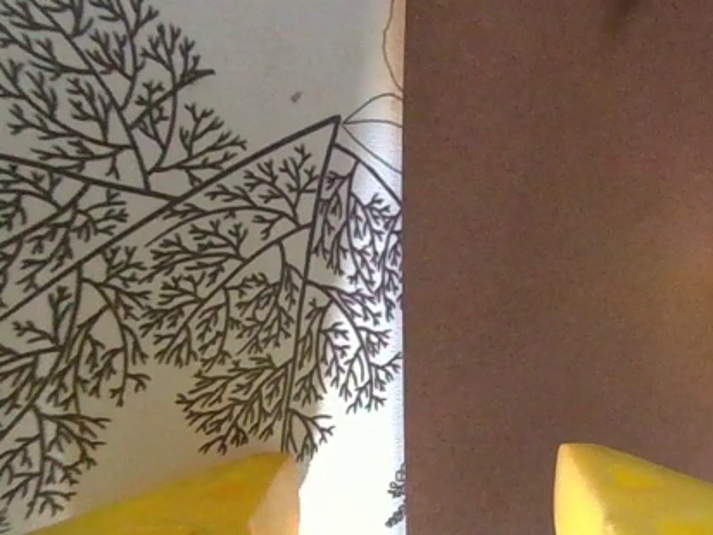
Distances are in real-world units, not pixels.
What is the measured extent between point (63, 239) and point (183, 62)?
0.02 m

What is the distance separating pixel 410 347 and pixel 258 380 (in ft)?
0.08

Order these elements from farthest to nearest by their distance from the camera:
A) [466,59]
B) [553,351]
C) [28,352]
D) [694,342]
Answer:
[694,342] > [553,351] > [466,59] > [28,352]

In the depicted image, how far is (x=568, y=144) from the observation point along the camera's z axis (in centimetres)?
11.2

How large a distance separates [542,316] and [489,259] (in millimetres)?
18

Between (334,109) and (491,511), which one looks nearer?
(334,109)

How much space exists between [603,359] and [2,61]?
10.9 cm

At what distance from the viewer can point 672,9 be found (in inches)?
4.64

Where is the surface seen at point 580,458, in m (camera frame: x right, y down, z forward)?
(0.028, 0.024, 0.084)

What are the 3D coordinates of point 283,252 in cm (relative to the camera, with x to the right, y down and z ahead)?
(-0.9, -0.2, 9.0)

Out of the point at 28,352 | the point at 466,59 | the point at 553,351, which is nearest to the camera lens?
the point at 28,352

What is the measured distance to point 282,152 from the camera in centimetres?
8.7

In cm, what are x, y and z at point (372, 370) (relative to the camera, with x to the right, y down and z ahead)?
(0.2, 1.5, 10.1)

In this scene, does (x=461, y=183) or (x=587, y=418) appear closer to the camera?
(x=461, y=183)

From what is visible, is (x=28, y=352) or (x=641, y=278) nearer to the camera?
(x=28, y=352)

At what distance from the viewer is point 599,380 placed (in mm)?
129

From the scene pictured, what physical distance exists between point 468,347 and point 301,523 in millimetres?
37

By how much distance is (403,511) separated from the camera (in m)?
0.11

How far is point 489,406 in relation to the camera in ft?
0.38

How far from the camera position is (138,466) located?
0.09 meters

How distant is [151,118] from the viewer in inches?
3.08

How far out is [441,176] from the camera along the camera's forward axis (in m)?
0.10

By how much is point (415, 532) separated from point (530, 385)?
0.03 metres
